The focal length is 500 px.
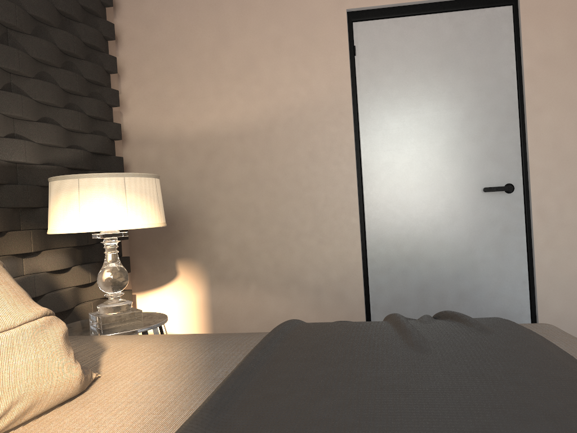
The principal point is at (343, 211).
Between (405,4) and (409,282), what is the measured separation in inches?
65.4

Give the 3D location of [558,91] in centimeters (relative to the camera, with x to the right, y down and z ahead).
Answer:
(123, -69, 283)

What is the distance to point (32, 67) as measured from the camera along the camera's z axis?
2.29 metres

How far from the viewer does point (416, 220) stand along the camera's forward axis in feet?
9.80

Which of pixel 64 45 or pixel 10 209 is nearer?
pixel 10 209

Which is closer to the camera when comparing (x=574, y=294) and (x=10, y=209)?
(x=10, y=209)

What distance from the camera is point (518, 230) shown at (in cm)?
292

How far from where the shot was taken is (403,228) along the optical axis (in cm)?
300

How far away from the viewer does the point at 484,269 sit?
294 cm

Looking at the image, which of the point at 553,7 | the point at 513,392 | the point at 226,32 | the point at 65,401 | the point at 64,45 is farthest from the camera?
the point at 226,32

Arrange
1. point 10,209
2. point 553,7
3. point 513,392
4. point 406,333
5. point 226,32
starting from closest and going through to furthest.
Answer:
point 513,392
point 406,333
point 10,209
point 553,7
point 226,32

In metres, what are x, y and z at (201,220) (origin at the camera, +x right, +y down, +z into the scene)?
(-0.88, 0.06, 3.09)

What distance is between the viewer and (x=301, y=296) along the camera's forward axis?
9.92 feet

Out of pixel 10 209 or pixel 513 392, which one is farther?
pixel 10 209

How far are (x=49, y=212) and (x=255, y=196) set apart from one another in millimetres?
1244

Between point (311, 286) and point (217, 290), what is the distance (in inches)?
23.6

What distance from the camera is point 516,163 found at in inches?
115

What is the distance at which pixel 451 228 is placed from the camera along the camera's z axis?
2961 mm

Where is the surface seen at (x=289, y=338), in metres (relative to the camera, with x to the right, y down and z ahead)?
(-0.12, 0.27, 1.07)

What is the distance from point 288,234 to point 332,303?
50cm

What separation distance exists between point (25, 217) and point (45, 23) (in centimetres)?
96

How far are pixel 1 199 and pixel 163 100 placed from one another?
4.15 ft

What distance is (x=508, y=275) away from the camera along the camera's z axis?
293cm
